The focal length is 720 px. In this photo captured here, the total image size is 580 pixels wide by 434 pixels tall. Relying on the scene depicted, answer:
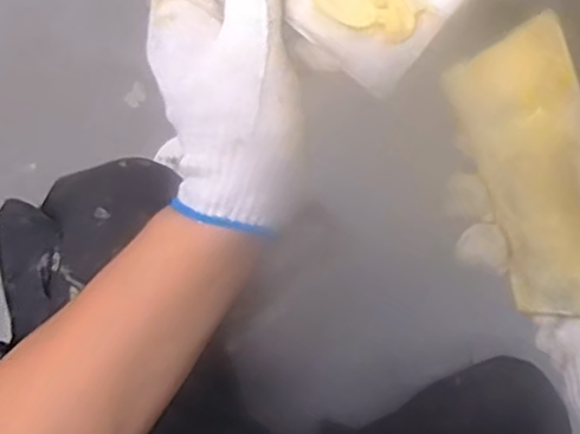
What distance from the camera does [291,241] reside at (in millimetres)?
969

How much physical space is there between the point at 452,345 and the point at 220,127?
705mm

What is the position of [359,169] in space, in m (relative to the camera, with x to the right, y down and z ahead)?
(0.092, -0.063, 0.949)

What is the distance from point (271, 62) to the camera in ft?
1.11

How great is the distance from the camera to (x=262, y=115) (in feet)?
1.12

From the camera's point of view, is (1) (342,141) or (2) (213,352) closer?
(2) (213,352)

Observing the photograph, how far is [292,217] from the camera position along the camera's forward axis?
3.151ft

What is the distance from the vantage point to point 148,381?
392mm

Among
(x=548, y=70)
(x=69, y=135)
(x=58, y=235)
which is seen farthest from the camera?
(x=69, y=135)

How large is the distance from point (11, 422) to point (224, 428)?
290 mm

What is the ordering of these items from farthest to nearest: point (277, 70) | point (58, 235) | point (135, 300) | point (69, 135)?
1. point (69, 135)
2. point (58, 235)
3. point (135, 300)
4. point (277, 70)

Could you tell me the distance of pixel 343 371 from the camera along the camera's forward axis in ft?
3.26

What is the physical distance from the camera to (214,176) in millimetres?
355

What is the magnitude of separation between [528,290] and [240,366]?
67.4cm

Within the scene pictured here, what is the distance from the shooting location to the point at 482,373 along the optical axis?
2.687 ft

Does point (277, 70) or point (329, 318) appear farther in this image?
point (329, 318)

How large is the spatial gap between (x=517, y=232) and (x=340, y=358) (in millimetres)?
671

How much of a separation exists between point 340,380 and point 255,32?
730 millimetres

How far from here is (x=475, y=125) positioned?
1.132 ft

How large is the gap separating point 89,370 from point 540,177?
9.55 inches

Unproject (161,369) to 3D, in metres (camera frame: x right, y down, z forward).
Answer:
(-0.066, 0.079, 0.393)

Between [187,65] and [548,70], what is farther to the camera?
[187,65]

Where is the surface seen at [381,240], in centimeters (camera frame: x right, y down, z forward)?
(12.5, 3.2, 97.2)
